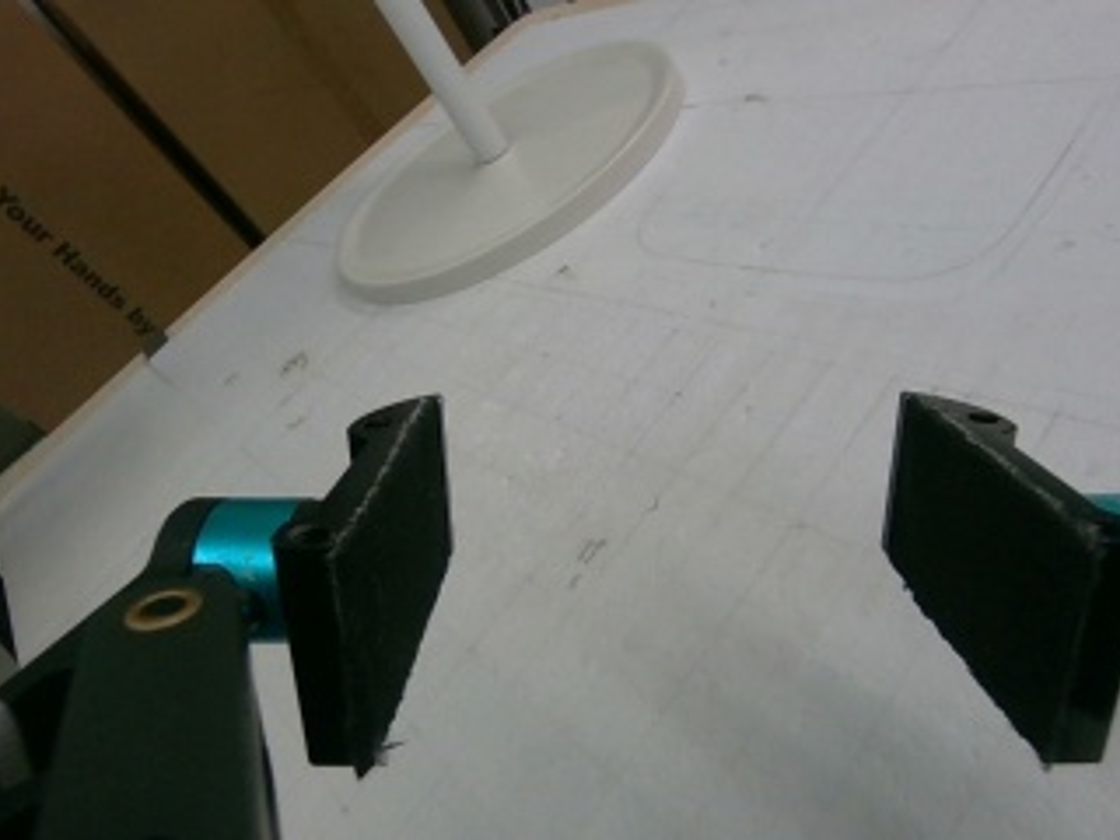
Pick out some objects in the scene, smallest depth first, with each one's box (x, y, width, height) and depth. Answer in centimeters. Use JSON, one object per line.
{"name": "white round stand", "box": [336, 42, 346, 262], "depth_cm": 38.0}
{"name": "brown cardboard box", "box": [42, 0, 385, 231], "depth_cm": 175.7}

